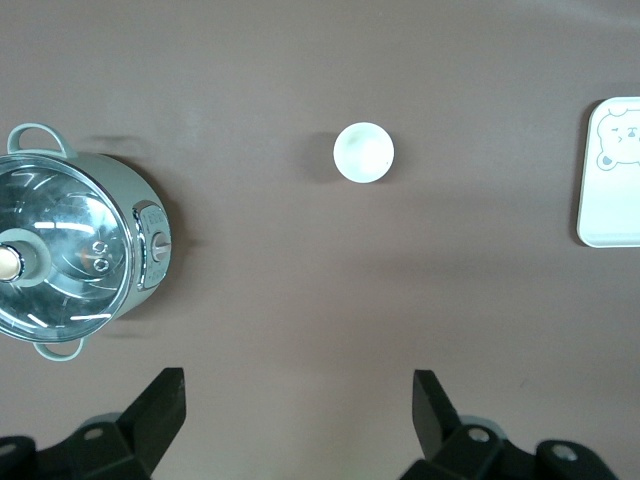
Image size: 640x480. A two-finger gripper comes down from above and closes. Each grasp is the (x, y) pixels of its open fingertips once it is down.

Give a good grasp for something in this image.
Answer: [[350, 122], [371, 184]]

